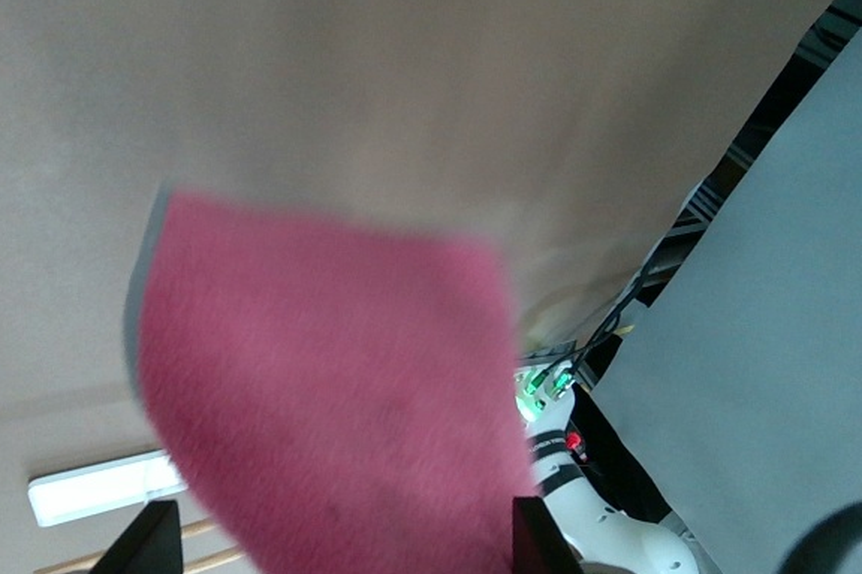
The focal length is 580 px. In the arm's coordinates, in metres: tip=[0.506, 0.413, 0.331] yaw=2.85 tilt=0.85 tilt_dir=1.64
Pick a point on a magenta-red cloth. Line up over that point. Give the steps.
Magenta-red cloth: pixel (325, 363)
Where the gripper would land: (348, 505)
Gap right in the picture ~ 0.007 m, ignoring height (the point only appears left of the landing spot because of the viewpoint)
Gap up in the picture ~ 0.014 m
Picture right, in the arm's axes = (cos(yaw), sin(yaw)) = (cos(2.85), sin(2.85)) = (-0.958, 0.287)
Picture up, in the arm's axes = (-sin(yaw), cos(yaw)) = (-0.287, -0.958)
Move = gap right * picture right + gap up * picture up = 0.007 * (-0.958, 0.287) + 0.014 * (-0.287, -0.958) = (-0.011, -0.011) m
New position = tip + move = (0.506, 0.413) + (-0.011, -0.011) = (0.495, 0.402) m
Length of the move = sqrt((-0.011)**2 + (-0.011)**2) = 0.016 m
Lined up to begin with (within 0.02 m)? 0.016 < 0.02, so yes
